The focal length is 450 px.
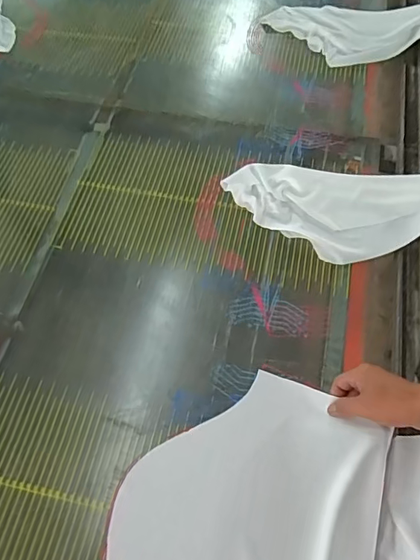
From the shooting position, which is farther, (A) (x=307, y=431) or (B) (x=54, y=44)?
(B) (x=54, y=44)

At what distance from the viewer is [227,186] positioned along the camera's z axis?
0.81 meters

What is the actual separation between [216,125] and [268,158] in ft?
0.44

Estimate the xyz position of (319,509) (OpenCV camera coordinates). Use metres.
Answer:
(0.136, 0.285, 0.567)

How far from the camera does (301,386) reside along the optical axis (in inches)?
24.82

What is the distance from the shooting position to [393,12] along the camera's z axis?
3.331 ft

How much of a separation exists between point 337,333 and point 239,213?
0.860 ft

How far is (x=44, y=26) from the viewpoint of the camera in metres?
1.04

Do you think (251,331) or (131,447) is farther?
(251,331)

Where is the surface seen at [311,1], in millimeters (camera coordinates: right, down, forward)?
(251, -689, 1102)

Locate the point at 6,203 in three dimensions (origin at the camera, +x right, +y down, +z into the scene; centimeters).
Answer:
(-36.9, -13.8, 80.8)

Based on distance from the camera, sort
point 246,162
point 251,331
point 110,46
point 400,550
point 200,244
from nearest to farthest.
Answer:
point 400,550, point 251,331, point 200,244, point 246,162, point 110,46

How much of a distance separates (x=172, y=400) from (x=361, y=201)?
45.7 cm

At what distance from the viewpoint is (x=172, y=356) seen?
0.66 meters

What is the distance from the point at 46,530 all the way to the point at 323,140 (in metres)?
0.77

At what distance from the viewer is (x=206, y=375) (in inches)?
25.54

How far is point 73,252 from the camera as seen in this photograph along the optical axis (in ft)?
2.47

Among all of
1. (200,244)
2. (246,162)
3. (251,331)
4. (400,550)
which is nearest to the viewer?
(400,550)

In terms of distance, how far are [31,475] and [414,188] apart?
731mm

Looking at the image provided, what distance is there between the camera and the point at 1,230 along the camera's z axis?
2.543 ft

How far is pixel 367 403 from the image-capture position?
54.9 cm

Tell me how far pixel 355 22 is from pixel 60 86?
668 millimetres

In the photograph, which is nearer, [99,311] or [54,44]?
[99,311]
